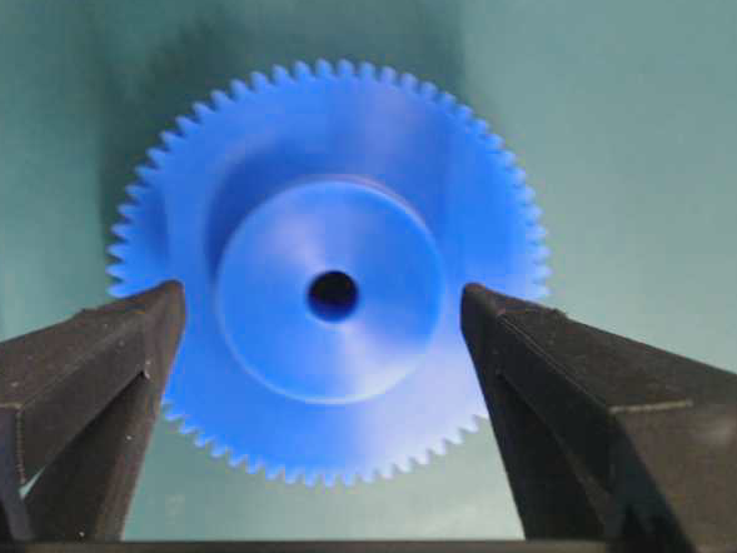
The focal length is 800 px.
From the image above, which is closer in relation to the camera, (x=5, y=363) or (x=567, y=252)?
(x=5, y=363)

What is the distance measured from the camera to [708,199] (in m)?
0.190

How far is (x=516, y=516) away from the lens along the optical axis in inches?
7.57

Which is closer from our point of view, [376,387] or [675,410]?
[675,410]

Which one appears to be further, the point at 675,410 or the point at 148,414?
the point at 148,414

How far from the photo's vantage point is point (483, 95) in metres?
0.185

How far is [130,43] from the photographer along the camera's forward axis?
0.178m

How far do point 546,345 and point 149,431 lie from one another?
71 millimetres

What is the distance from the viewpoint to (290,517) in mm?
188

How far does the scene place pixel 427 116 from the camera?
158 millimetres

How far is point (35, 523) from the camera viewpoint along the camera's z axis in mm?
122

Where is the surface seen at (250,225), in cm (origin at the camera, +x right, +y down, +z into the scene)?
(-2.2, -1.0, 15.0)

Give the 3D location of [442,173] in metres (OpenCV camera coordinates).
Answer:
(0.015, -0.021, 0.159)

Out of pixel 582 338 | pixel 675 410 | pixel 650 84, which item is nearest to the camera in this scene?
pixel 675 410

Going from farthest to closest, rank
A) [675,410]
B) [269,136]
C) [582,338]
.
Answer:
[269,136] → [582,338] → [675,410]

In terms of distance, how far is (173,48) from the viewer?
179 mm

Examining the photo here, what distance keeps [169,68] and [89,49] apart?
1.8 cm

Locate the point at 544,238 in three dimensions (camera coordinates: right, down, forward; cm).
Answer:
(4.1, -0.9, 18.7)

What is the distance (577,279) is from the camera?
189 millimetres

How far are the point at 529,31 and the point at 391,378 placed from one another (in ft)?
0.289

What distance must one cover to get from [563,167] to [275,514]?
106 millimetres

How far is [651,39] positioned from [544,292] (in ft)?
0.215
